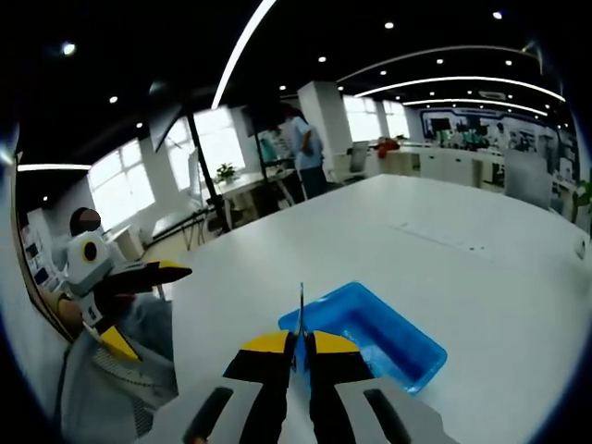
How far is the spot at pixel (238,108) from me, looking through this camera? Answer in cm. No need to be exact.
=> 364 centimetres
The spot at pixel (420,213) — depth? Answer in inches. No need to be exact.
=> 20 inches
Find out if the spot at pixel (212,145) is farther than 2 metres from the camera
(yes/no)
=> yes
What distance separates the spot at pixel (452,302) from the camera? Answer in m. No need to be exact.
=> 0.22 metres
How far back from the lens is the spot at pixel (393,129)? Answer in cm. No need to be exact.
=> 528 centimetres
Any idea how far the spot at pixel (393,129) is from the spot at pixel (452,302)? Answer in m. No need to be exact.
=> 6.92 metres
